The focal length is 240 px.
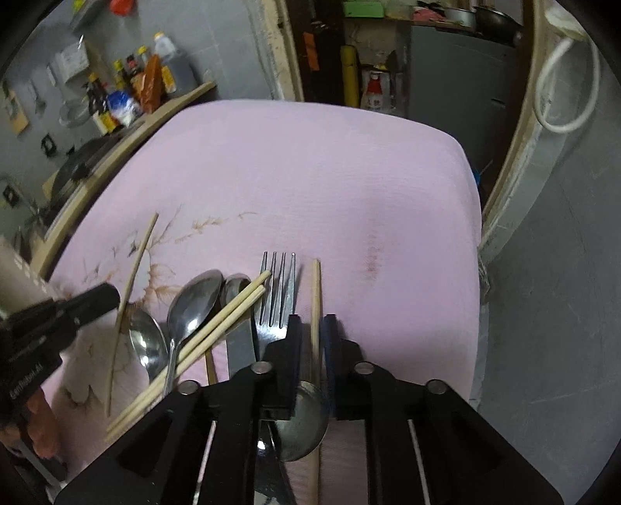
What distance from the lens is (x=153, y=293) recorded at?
0.514ft

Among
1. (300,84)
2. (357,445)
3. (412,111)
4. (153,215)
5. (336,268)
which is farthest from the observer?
(412,111)

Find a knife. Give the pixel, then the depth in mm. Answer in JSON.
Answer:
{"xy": [240, 342], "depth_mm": 124}

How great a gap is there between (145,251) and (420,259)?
8.70 inches

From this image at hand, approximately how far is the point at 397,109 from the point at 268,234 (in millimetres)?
1522

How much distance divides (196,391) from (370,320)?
0.09 meters

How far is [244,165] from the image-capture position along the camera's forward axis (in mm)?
216

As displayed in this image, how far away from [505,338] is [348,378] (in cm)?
86.4

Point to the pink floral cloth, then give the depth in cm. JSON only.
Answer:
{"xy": [329, 174], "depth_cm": 19.2}

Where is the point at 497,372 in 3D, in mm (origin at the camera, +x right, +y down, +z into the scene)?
(642, 402, 552)

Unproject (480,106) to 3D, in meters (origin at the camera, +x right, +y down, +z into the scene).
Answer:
(0.694, -0.602, 0.652)

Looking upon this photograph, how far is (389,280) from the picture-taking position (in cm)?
13.4

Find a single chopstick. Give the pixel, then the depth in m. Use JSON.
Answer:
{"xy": [316, 280], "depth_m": 0.140}

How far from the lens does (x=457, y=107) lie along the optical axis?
705 mm

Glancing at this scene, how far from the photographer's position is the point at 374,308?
4.96 inches

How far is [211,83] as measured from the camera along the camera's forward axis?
563mm

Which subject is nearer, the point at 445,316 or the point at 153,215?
the point at 445,316

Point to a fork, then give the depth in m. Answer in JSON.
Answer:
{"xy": [277, 287], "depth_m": 0.139}

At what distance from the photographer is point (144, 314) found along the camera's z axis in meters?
0.12

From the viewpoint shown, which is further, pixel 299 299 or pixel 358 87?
pixel 358 87

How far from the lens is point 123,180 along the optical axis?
0.883ft
